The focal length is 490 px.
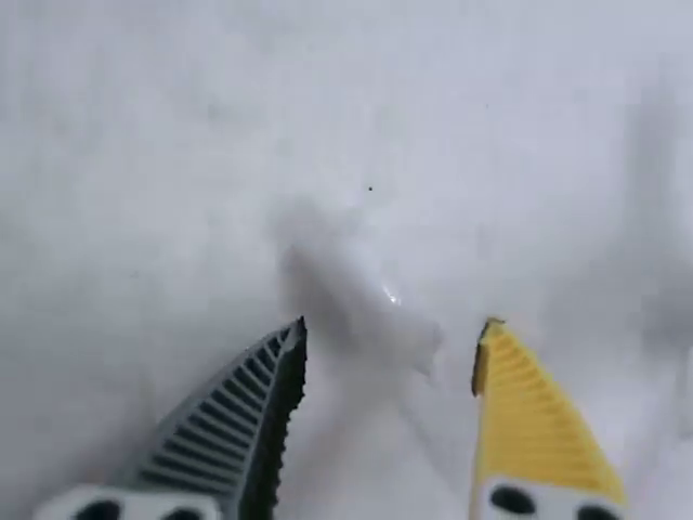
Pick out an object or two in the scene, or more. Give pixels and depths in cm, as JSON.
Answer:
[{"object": "table", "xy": [162, 108], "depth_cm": 12.4}]

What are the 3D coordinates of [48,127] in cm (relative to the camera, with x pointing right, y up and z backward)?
(-6.8, 3.0, -11.0)

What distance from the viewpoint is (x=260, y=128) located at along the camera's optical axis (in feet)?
0.450

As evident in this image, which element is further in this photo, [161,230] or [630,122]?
[630,122]

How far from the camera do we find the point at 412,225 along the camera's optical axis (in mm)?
166

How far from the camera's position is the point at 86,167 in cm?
11.4

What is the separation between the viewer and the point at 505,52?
0.191 metres

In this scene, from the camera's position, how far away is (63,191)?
11.2cm

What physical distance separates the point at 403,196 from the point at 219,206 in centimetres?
6.3

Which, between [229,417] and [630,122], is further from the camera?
[630,122]

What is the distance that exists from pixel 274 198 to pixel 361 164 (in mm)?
32

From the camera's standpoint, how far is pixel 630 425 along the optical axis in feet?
0.792

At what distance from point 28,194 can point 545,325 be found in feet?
0.608

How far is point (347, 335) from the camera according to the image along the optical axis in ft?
0.499

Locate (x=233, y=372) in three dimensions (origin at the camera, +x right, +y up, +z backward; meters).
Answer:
(-0.025, -0.024, -0.107)

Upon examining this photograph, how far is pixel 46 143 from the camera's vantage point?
11.0 centimetres

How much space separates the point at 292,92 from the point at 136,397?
0.093 meters
